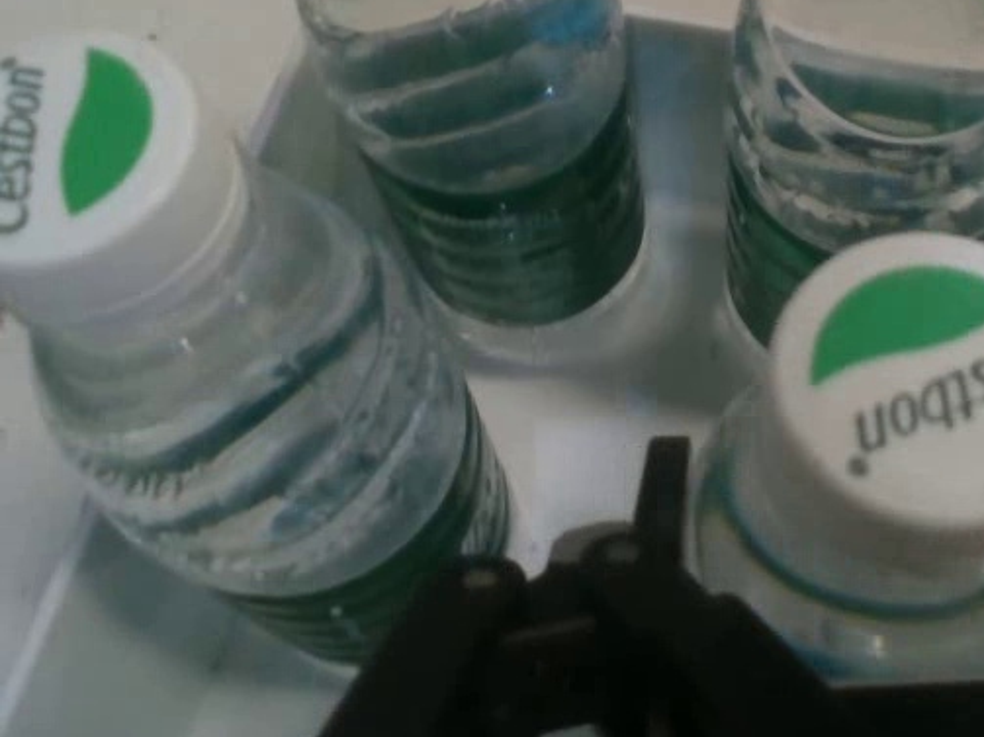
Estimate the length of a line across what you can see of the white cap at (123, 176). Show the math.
Actual size ≈ 3.2 cm
Endpoints: (123, 38), (123, 309)
Apparent size = 309 − 38 = 271 px
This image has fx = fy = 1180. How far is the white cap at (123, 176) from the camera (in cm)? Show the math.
Depth = focal length × actual size ÷ apparent size = 1180 × 3.2 ÷ 271 = 13.9 cm
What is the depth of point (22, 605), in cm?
29.8
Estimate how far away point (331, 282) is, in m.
0.170
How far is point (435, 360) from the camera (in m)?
0.200
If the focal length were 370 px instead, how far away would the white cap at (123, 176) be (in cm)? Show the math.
Depth = focal length × actual size ÷ apparent size = 370 × 3.2 ÷ 271 = 4.4 cm
